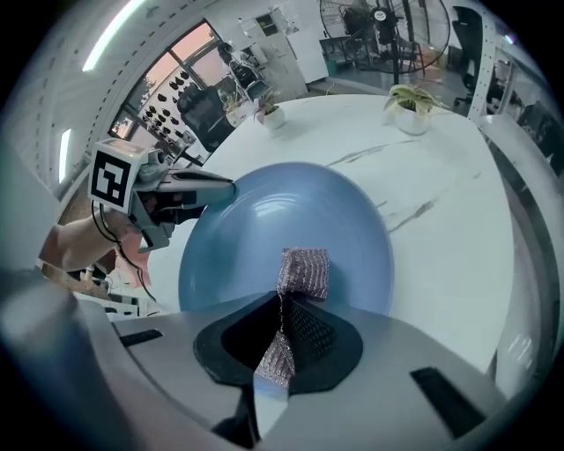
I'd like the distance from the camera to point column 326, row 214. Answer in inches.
5.7
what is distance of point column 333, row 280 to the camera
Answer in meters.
0.118
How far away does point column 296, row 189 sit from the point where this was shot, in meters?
0.167
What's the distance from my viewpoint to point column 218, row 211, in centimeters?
20.1
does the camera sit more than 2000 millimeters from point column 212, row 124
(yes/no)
no
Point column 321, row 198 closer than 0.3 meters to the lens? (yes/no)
yes
